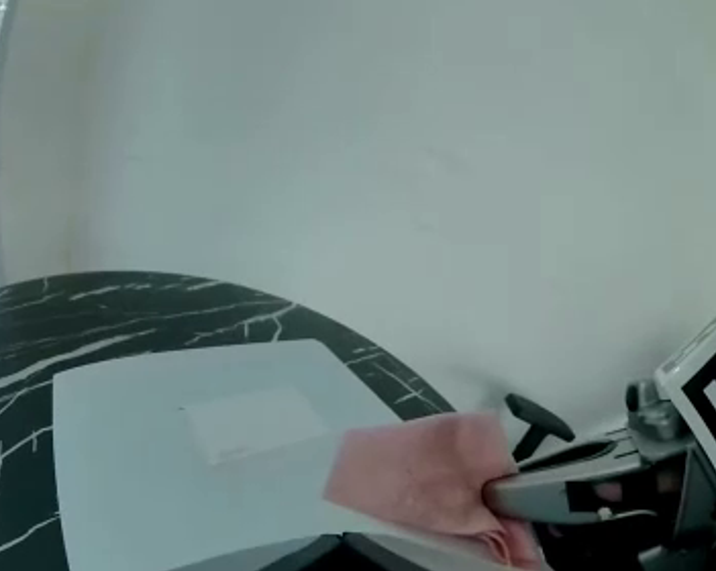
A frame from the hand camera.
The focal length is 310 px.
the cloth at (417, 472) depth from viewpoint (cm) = 17
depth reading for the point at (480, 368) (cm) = 78
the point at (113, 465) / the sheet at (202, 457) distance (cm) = 5
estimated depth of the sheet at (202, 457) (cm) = 14
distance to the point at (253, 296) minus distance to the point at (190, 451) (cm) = 38
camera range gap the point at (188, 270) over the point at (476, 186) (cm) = 17
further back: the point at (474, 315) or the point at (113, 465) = point at (474, 315)
